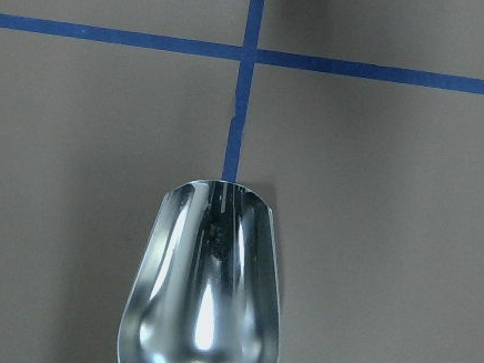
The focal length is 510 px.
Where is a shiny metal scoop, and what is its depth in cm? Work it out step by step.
Pixel: (198, 335)
Endpoints: (130, 294), (278, 294)
Apparent size = 278 - 130 = 148 px
True size ~ 9.5 cm
Distance = focal length * true size / apparent size = 510 * 9.5 / 148 = 32.7 cm
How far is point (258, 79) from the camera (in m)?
0.355
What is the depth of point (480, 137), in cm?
34.3
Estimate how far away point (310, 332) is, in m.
0.342
